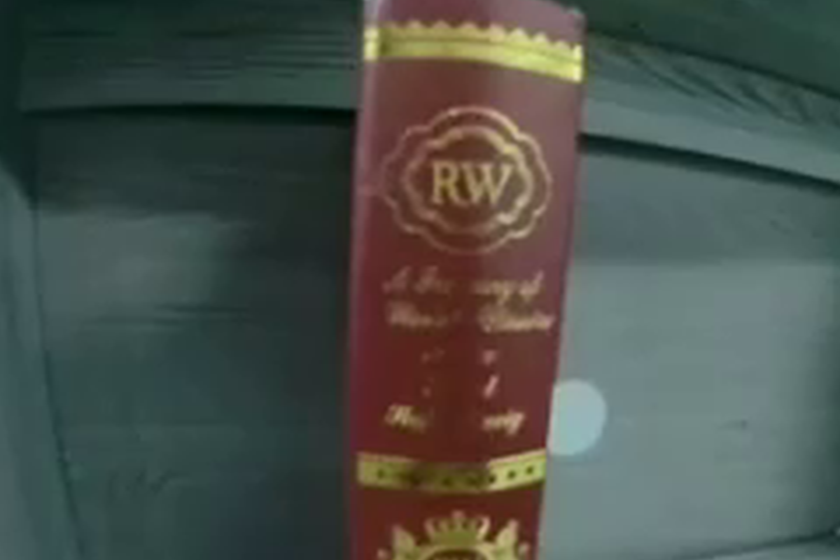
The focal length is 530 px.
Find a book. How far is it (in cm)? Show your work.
Location: (467, 400)
Edge pixels: (348, 402), (547, 416)
Size in the image = √((547 − 348)² + (416 − 402)²) = 199 px
Real size ≈ 4.7 cm
Depth = focal length × real size ÷ size in the image = 530 × 4.7 ÷ 199 = 12.5 cm
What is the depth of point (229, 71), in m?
0.213
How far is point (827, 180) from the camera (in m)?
0.293
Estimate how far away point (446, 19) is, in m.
0.097
